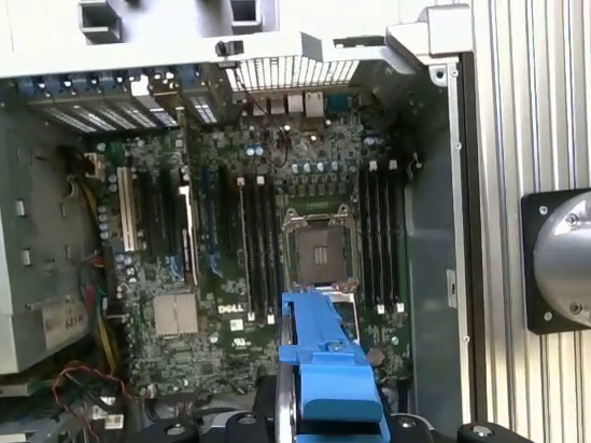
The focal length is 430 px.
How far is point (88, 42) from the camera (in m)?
0.44
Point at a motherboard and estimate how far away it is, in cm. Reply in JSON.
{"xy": [223, 218], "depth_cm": 44.8}
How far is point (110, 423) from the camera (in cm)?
42.3
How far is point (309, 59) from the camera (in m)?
0.31
